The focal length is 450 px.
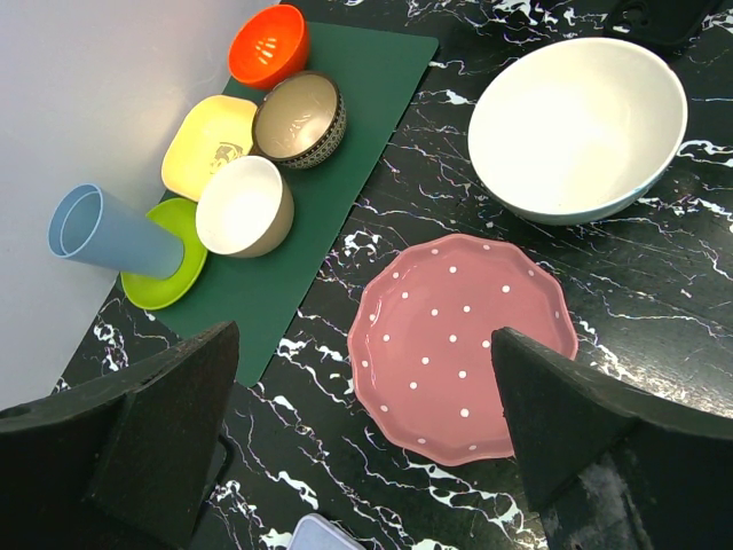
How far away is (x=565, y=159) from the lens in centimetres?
39.5

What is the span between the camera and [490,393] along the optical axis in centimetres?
37.0

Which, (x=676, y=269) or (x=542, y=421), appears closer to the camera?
(x=542, y=421)

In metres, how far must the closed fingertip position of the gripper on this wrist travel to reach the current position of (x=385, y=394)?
0.272

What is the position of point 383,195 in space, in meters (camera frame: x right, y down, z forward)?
(0.016, -0.090, 0.481)

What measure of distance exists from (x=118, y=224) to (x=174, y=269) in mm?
104

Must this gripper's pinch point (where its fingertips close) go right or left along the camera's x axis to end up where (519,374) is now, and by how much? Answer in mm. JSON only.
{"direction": "right", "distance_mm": 44}

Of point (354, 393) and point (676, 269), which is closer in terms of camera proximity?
point (676, 269)

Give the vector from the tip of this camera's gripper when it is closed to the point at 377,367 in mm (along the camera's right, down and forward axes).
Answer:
(10, 63, 268)

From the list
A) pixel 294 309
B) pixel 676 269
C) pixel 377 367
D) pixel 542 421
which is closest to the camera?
pixel 542 421

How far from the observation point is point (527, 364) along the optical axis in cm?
11.8

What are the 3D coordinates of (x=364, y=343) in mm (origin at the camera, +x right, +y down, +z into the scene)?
(-3, 61, 425)

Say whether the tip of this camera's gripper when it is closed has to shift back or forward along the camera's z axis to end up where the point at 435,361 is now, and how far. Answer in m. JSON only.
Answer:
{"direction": "forward", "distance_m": 0.248}

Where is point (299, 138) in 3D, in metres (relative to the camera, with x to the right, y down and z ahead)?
(-0.081, -0.166, 0.525)

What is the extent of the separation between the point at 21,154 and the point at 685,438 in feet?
2.024

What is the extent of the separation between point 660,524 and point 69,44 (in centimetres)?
62.5

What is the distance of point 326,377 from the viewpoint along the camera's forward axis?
44.7 centimetres

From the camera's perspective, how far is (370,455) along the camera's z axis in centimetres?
40.7

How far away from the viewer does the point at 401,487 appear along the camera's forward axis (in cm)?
38.7

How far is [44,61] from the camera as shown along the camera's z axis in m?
0.467

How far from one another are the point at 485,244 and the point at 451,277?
0.043 meters

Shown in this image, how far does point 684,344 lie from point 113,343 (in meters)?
0.633

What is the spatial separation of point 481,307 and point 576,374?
29.6 cm

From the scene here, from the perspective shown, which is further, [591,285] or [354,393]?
[354,393]

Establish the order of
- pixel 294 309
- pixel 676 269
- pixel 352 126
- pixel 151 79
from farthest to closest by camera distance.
pixel 151 79, pixel 352 126, pixel 294 309, pixel 676 269

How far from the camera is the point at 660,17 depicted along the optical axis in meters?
0.409

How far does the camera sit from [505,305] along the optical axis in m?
0.385
